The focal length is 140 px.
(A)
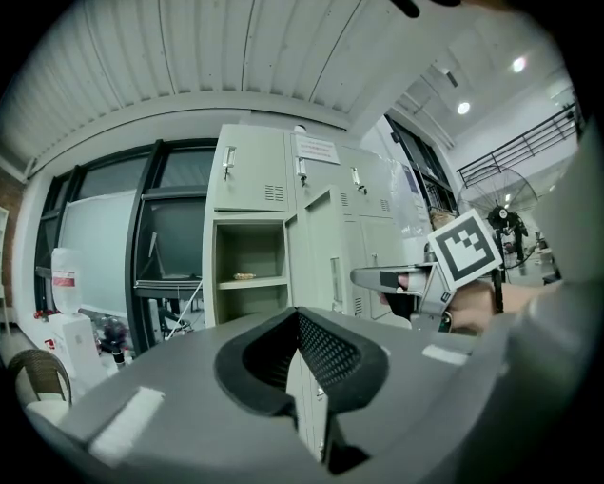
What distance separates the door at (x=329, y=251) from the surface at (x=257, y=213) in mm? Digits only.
303

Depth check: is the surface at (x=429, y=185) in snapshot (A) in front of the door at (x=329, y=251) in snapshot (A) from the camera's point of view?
no

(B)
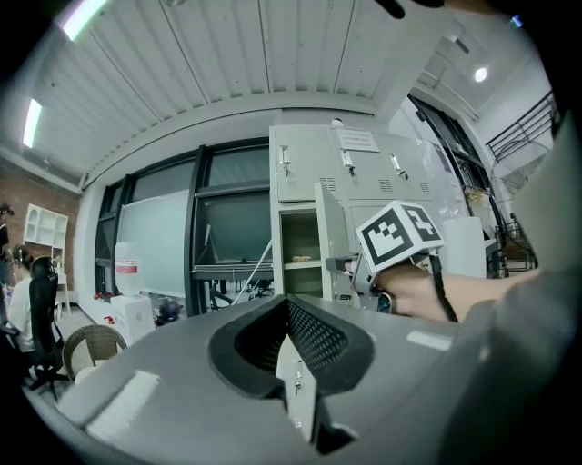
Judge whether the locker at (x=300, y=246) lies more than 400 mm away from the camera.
yes

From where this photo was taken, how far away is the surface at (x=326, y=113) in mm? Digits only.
1200

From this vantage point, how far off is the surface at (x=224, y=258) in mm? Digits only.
1347

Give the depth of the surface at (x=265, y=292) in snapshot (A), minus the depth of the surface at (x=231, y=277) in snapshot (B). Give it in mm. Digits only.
-387

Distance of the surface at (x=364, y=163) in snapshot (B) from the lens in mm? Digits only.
562

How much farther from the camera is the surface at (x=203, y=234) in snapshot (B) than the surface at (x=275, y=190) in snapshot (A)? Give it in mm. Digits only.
846

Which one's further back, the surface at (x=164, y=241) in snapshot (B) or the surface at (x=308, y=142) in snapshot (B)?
surface at (x=164, y=241) in snapshot (B)

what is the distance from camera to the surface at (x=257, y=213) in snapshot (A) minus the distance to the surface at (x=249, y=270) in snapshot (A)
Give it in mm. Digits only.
-263

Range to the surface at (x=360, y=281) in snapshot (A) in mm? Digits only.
205

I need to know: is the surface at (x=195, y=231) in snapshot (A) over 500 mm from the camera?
yes

